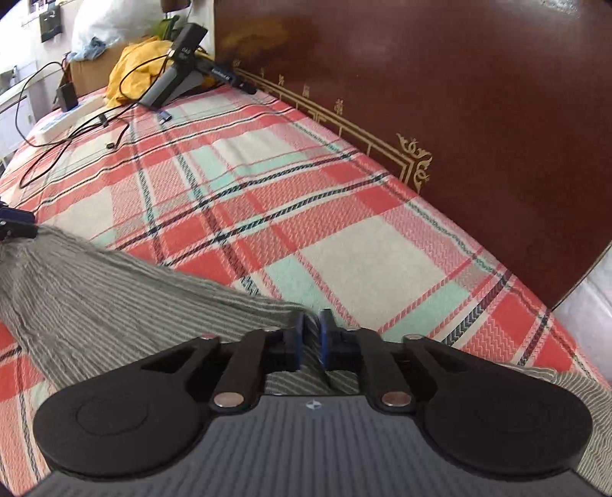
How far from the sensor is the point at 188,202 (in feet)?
0.794

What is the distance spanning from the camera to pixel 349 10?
0.778 feet

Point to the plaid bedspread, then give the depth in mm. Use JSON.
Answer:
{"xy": [268, 199], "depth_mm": 245}

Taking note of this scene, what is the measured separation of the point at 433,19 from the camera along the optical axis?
17.0 centimetres

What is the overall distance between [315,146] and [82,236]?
27.0cm

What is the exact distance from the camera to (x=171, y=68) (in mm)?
401

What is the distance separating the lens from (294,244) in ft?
0.690

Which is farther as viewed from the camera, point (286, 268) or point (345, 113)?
point (345, 113)

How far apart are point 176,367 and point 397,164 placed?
0.275m

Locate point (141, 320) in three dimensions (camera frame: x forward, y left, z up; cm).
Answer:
(15.8, 11.0, -4.9)

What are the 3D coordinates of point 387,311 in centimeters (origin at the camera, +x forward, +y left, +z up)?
(17.3, -4.8, -4.2)

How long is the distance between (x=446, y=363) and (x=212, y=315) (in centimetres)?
13.9

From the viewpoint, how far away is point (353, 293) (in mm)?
183

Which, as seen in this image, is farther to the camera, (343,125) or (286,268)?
(343,125)

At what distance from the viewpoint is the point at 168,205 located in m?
0.239

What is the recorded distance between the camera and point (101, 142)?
0.345m

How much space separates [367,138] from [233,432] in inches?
12.38

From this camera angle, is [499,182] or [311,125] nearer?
[499,182]
